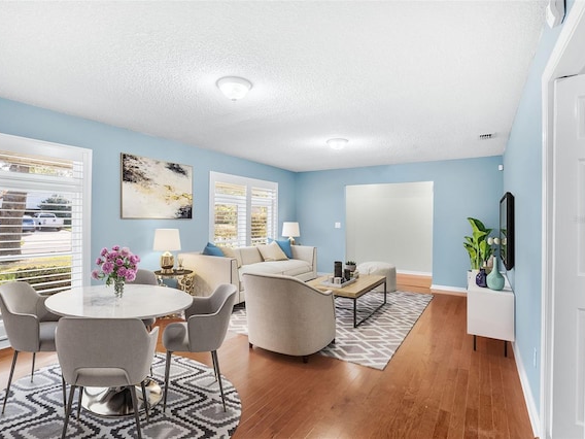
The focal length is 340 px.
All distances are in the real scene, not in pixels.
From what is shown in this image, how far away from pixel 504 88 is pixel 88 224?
4.55 metres

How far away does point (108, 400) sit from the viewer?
236cm

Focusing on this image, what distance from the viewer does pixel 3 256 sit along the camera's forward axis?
127 inches

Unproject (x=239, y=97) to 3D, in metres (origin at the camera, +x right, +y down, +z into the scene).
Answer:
(-0.47, -1.07, 2.92)

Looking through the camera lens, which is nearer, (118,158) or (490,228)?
(118,158)

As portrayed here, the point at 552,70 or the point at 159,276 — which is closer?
the point at 552,70

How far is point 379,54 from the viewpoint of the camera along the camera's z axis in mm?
2396

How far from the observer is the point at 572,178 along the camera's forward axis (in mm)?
1797

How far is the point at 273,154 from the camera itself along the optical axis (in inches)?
237

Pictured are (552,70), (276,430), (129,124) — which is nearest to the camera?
(552,70)

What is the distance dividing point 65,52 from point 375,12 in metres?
2.13

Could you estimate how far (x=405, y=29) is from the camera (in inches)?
82.4

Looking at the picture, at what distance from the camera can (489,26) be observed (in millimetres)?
2078

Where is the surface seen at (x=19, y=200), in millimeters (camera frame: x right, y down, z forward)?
(-2785, -194, 3317)

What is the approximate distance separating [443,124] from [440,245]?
3.16m

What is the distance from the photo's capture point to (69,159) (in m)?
3.75

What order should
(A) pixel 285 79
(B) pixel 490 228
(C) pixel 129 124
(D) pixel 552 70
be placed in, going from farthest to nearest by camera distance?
1. (B) pixel 490 228
2. (C) pixel 129 124
3. (A) pixel 285 79
4. (D) pixel 552 70

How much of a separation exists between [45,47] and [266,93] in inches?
66.8

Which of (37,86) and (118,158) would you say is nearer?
(37,86)

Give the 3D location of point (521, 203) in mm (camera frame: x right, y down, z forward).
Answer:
(1964, -137, 2949)

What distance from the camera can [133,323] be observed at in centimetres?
180

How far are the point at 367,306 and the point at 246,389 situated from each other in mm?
2913

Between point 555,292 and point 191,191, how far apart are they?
473cm
